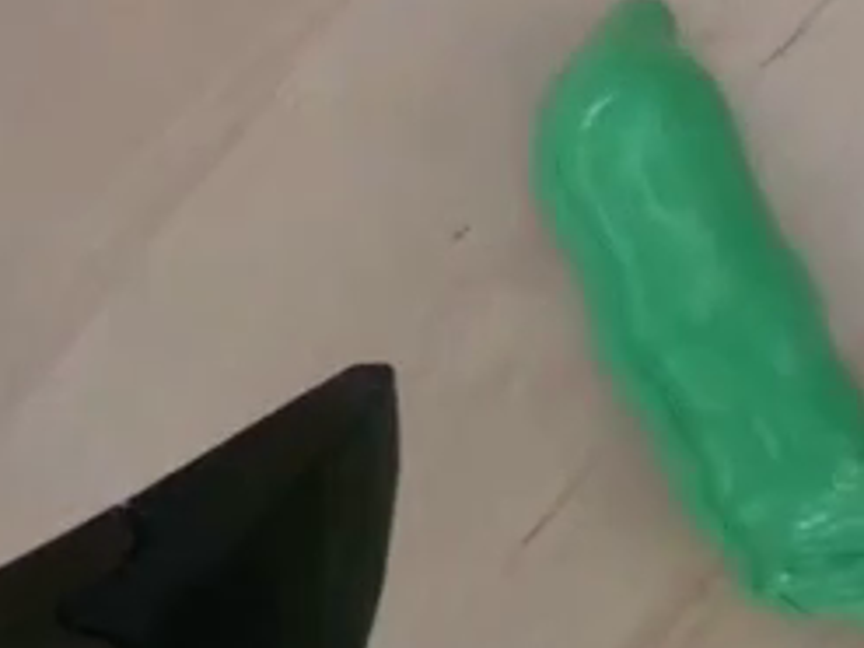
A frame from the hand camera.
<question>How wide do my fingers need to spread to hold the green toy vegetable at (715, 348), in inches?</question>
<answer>approx. 1.1in</answer>
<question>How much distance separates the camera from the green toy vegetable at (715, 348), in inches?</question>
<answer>approx. 5.5in</answer>
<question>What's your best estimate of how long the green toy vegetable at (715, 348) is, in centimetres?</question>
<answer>approx. 7.9cm</answer>
